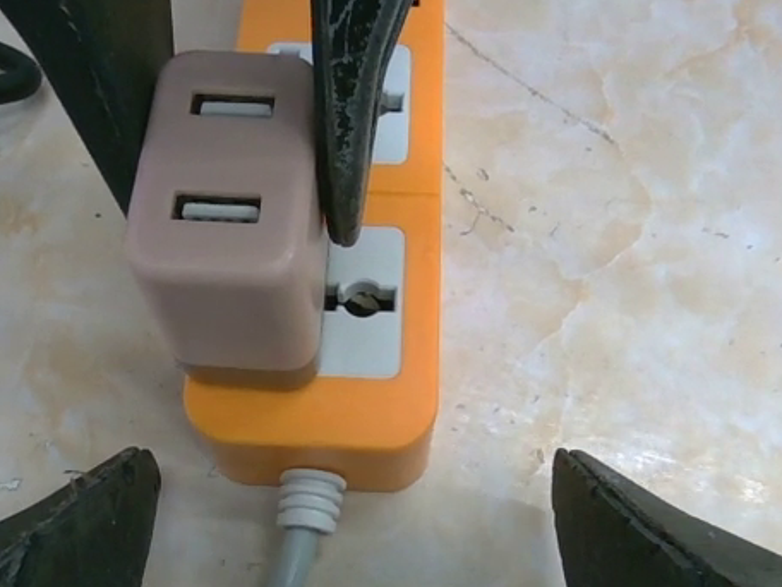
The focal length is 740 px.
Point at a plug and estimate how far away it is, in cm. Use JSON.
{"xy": [225, 244], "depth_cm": 10.1}
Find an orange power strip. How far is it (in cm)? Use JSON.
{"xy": [347, 426], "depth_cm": 13.6}
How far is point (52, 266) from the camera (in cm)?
18.7
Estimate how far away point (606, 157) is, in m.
0.196
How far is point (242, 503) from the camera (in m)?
0.164
